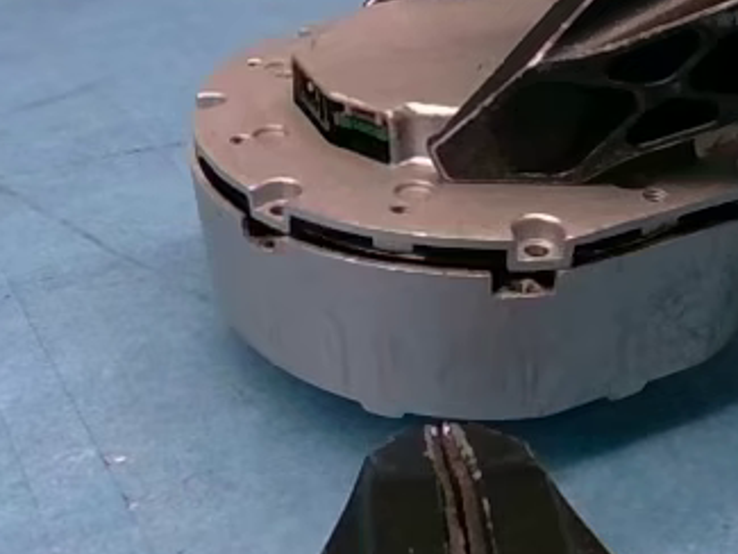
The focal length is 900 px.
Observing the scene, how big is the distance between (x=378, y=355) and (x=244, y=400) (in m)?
0.04

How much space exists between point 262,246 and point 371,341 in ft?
0.07

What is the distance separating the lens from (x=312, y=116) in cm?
13.3

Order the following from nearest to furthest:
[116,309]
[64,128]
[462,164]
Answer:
[462,164], [116,309], [64,128]

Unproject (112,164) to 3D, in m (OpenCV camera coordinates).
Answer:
(-0.063, -0.027, 0.221)

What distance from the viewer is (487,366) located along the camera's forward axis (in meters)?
0.12

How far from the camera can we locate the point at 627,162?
0.12 m

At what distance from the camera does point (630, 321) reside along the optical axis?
121 millimetres

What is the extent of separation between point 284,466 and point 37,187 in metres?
0.11

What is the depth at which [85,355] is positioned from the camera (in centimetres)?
15.9

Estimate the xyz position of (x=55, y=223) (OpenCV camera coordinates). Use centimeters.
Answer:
(-6.9, -1.2, 19.8)

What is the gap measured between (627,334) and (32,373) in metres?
0.10

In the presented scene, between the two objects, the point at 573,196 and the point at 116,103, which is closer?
the point at 573,196

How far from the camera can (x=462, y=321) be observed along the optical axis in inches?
4.56

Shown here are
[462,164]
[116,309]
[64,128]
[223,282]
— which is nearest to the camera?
[462,164]

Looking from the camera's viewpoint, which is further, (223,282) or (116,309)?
(116,309)

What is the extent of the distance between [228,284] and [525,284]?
47 mm

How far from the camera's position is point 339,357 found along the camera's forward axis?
12.5cm

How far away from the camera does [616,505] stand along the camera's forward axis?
0.13 metres

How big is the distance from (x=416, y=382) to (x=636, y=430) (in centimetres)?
4.0

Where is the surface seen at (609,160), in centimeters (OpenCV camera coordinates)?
(3.1, -1.5, 11.8)

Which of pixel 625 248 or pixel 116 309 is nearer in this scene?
pixel 625 248

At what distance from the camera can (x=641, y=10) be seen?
106 mm
